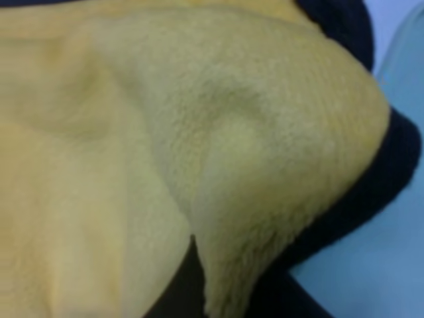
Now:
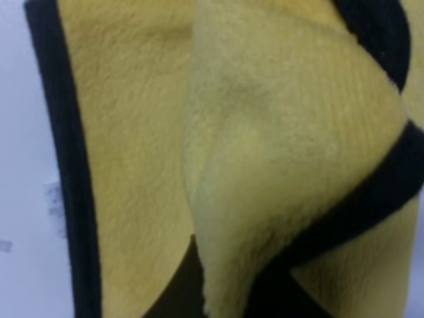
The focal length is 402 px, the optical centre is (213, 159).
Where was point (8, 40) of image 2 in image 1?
out of view
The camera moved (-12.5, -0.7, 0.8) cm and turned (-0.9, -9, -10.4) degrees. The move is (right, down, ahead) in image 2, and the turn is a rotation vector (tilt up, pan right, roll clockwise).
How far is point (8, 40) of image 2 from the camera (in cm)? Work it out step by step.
Same point in image 1: out of view, so can't triangulate
Depth ~ 14.1 cm
